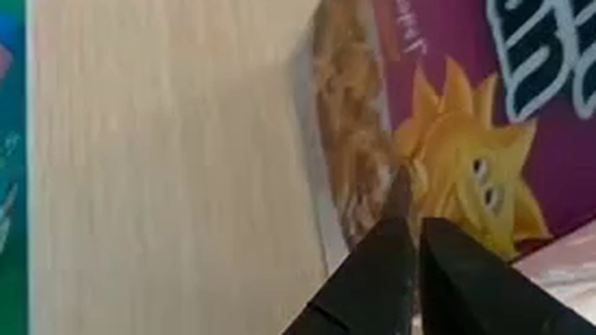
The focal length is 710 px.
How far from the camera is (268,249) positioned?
160 mm

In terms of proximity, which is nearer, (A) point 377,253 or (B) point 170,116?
(A) point 377,253

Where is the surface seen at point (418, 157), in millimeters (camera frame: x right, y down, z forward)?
(19, -2, 107)

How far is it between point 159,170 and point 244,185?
0.02 meters

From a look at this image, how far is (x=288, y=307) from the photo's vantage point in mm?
157

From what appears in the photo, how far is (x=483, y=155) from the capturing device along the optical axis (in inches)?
3.62

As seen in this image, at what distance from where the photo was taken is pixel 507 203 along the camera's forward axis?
3.47 inches

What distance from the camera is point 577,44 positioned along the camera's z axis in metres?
0.07

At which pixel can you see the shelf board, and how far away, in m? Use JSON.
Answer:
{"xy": [170, 75], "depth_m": 0.164}

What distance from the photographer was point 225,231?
0.16 m

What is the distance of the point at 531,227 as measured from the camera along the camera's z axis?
85 mm

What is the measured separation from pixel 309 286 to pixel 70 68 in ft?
0.23

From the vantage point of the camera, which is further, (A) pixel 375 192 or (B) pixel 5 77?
(B) pixel 5 77

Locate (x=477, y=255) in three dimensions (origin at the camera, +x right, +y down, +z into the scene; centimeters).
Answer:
(2.3, 1.1, 8.9)

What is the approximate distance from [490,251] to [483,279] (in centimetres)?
1.1

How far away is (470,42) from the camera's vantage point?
0.306 feet

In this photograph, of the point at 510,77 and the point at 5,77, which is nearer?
the point at 510,77
